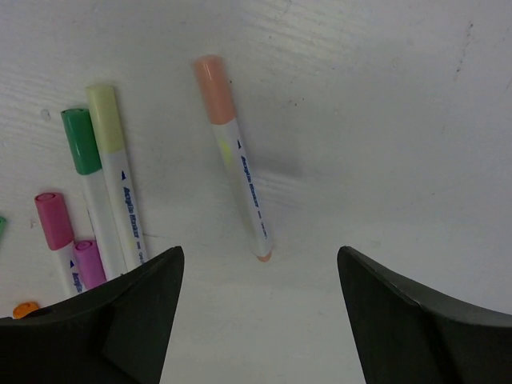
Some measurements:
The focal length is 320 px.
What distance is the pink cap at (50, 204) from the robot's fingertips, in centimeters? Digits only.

11.2

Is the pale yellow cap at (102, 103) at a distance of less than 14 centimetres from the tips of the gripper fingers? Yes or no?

Yes.

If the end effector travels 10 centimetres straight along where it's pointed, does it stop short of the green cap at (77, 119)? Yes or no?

No.

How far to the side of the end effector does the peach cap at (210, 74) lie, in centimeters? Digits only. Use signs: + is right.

-2.3

